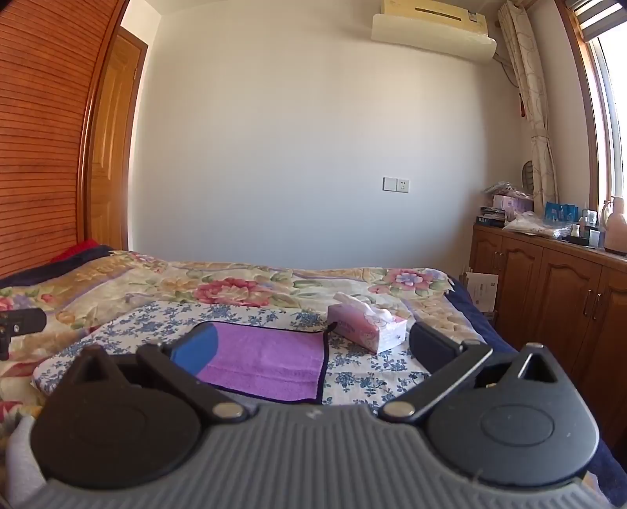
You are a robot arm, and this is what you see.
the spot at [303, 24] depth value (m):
1.57
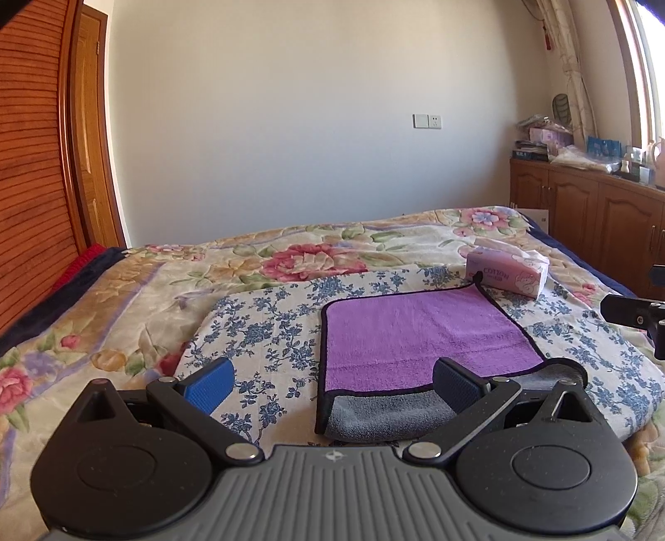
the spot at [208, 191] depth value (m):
1.64
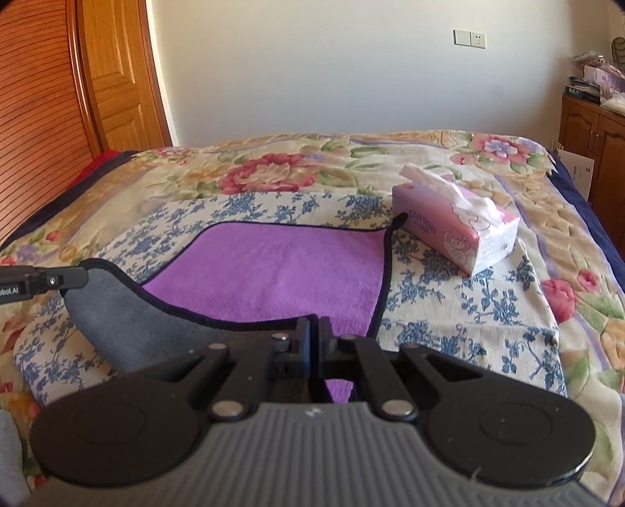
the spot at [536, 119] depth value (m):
1.11
